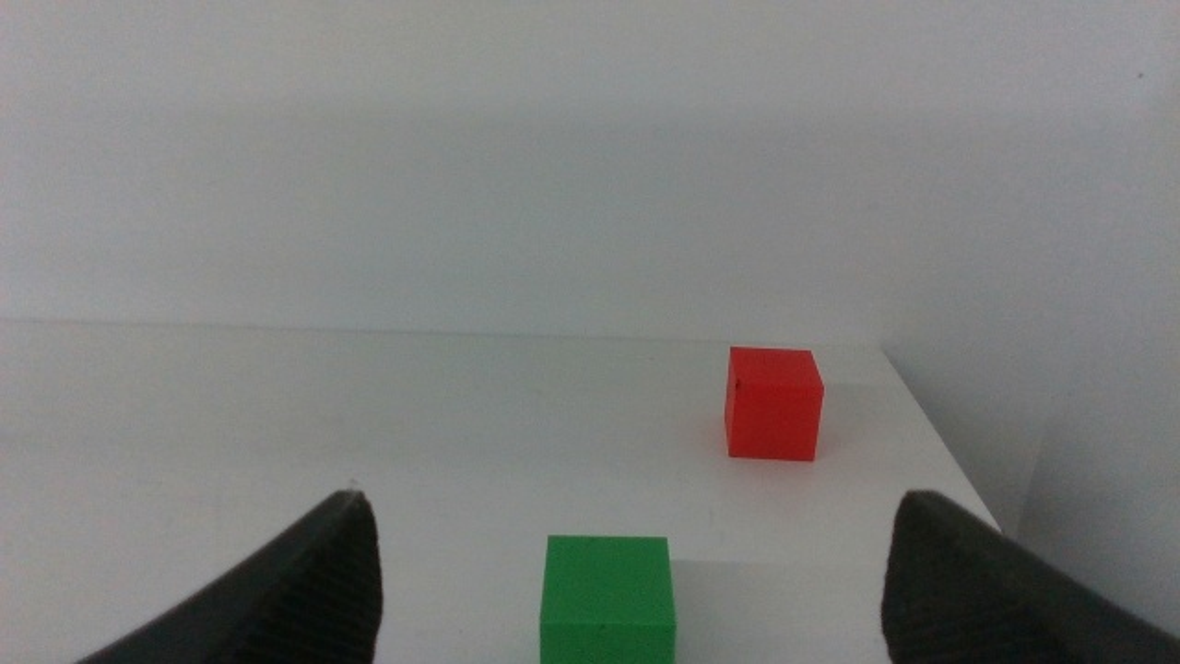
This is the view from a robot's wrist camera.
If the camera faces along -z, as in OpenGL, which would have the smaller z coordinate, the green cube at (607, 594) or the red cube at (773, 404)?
The red cube

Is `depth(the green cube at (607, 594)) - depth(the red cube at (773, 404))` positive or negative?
Negative

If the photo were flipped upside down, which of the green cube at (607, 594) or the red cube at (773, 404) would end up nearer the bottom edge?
The red cube

